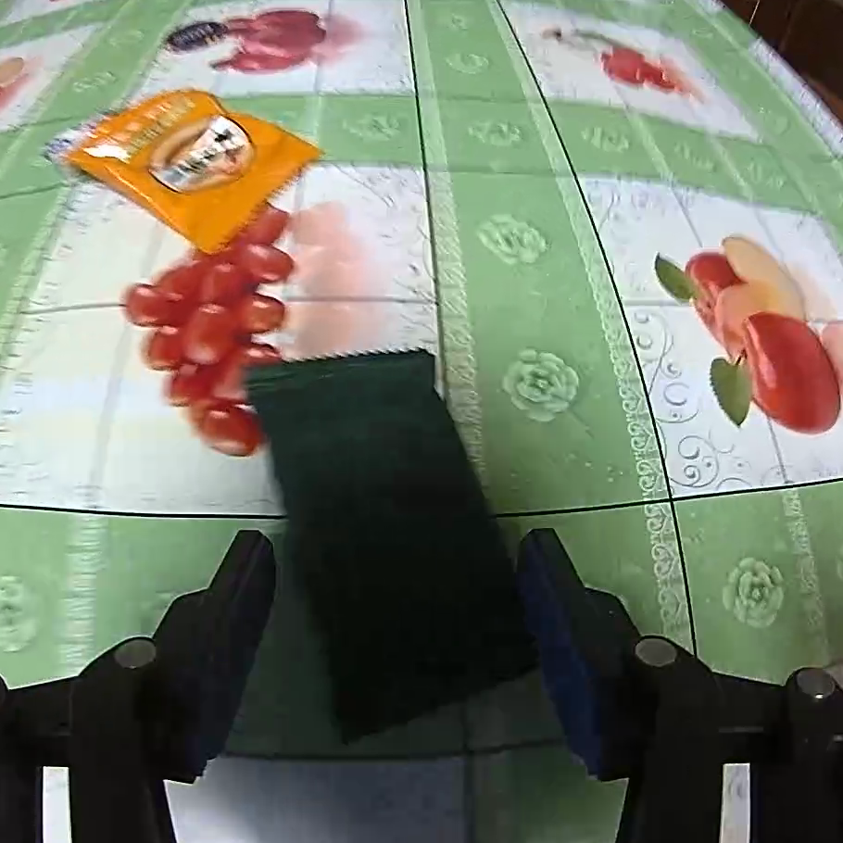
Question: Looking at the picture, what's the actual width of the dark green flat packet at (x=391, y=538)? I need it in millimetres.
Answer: 51

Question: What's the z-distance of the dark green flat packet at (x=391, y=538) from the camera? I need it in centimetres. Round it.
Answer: 14

